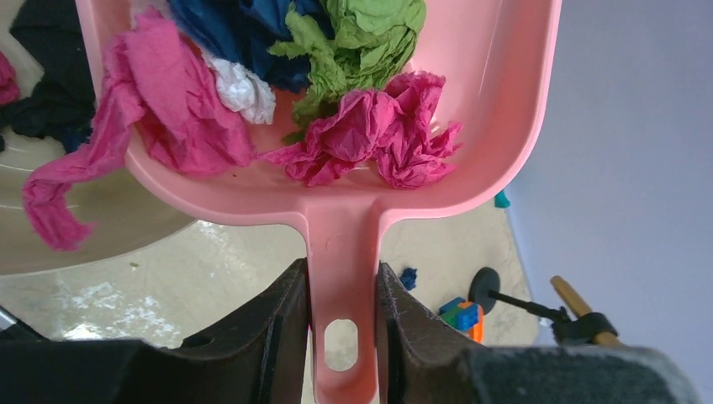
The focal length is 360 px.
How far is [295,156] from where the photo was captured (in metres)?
0.140

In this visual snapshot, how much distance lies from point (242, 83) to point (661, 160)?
2.245ft

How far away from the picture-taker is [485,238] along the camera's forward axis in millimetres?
801

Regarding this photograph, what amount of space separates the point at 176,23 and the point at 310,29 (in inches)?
1.74

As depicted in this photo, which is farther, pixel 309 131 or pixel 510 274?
pixel 510 274

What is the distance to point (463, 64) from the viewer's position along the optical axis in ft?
0.452

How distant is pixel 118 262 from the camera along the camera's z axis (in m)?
0.364

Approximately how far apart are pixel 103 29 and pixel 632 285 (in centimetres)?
95.4

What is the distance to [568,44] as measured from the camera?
559mm

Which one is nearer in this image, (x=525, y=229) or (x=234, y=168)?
(x=234, y=168)

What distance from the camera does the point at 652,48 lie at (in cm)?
49.1

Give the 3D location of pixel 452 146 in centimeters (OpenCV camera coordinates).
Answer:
(3.6, -2.4, 14.4)

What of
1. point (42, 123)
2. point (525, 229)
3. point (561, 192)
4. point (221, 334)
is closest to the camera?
point (221, 334)

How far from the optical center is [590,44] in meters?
0.539

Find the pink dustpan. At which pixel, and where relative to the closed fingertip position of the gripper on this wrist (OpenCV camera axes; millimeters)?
(509, 126), offset (61, -53, -17)

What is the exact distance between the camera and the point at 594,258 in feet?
2.585

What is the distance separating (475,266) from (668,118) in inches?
16.63

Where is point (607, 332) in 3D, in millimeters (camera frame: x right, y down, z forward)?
(421, 217, 614)
